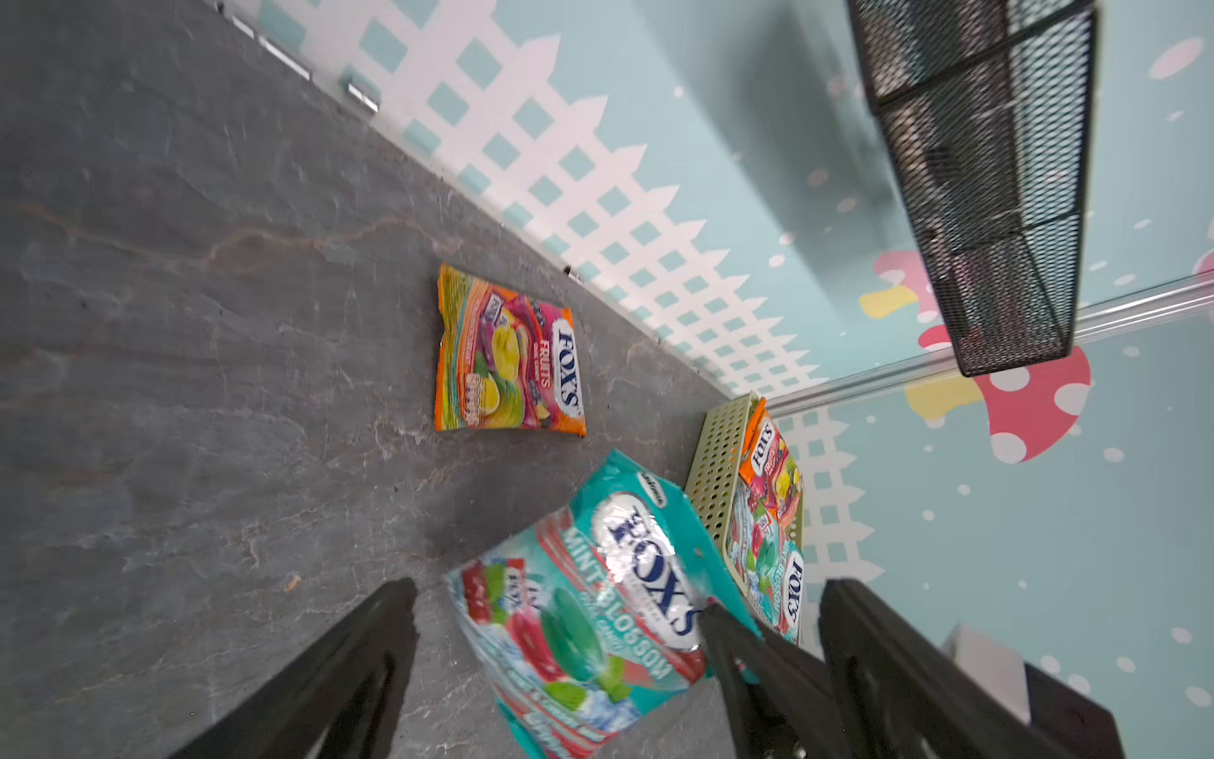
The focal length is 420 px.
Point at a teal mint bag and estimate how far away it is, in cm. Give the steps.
Position in the image: (579, 604)
Edge pixels: (489, 680), (705, 531)
Apparent size = sqrt((705 - 489)**2 + (680 - 531)**2) = 262 px
Physical size ~ 15.4 cm
Depth = focal length * physical size / apparent size = 420 * 15.4 / 262 = 24.7 cm
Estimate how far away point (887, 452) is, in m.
0.765
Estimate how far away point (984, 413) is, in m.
0.694
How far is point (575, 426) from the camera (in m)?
0.428
